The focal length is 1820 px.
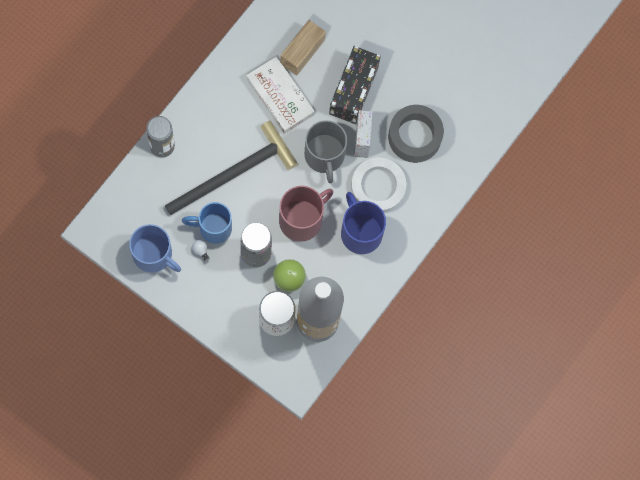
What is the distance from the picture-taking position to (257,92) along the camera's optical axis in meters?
3.876

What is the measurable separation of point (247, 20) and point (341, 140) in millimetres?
345

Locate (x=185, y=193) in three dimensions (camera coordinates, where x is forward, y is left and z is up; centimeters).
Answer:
(382.0, 28.3, 9.8)

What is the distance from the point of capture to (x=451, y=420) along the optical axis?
4.513 m

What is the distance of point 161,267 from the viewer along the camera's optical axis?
3.777 meters

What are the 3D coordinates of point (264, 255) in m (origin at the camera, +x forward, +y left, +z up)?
(3.718, 0.114, -0.032)

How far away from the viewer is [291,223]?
3.828 meters

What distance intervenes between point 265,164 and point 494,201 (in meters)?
0.971

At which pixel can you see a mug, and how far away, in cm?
(152,249), 380.5 cm

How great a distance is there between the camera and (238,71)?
3.908 meters

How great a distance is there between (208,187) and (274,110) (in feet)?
0.718

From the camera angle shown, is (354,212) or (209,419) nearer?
(354,212)

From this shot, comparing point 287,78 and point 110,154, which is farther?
point 110,154

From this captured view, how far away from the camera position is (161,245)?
3808 mm

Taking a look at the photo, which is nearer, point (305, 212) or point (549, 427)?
point (305, 212)

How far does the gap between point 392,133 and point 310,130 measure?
180 millimetres

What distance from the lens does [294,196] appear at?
12.460ft

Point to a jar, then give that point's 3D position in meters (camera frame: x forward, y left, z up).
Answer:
(256, 244), at (3.670, 0.128, -0.009)

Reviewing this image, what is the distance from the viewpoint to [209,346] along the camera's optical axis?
376.5 centimetres
